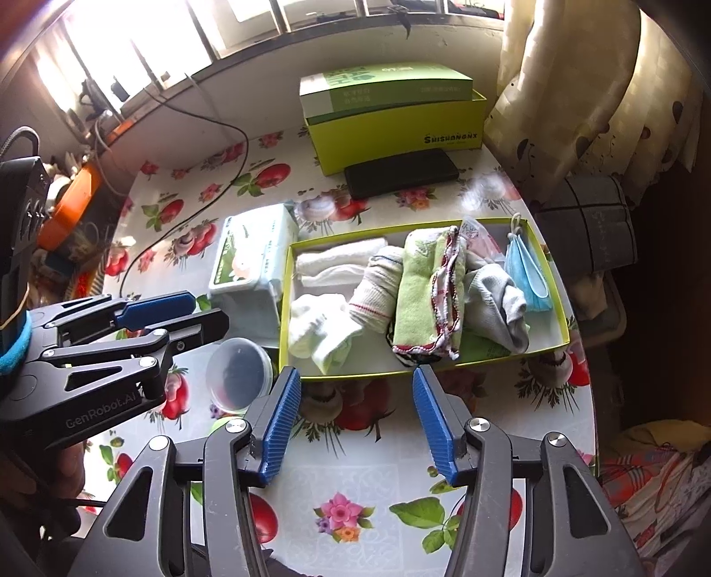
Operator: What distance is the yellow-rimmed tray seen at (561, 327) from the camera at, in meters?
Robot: 0.216
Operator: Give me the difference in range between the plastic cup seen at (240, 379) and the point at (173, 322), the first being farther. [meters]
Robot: 0.102
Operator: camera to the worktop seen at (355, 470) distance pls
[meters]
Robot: 0.224
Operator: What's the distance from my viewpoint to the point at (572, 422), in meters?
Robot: 0.195
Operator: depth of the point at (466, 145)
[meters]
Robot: 0.373
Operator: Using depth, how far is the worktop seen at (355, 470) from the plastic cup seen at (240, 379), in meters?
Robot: 0.138
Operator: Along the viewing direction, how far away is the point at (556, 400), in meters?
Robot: 0.210
